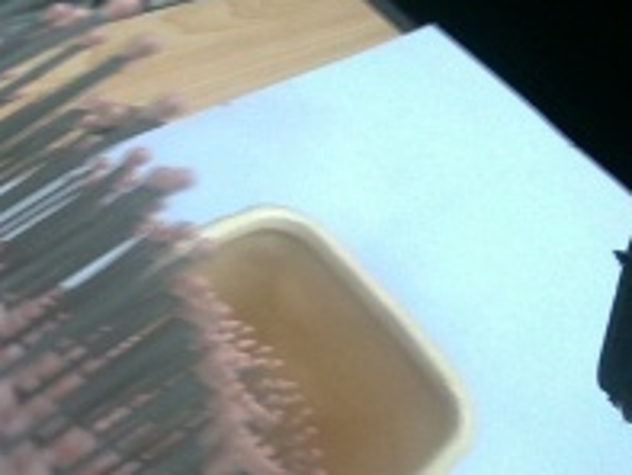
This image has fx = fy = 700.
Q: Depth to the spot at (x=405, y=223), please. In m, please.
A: 0.374 m.
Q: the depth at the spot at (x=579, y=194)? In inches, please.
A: 17.6 in.
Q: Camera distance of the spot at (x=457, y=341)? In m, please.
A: 0.340 m.
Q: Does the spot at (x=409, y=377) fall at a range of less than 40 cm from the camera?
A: Yes.
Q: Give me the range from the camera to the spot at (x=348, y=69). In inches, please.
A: 17.2 in.
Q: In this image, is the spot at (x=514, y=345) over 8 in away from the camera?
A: Yes.
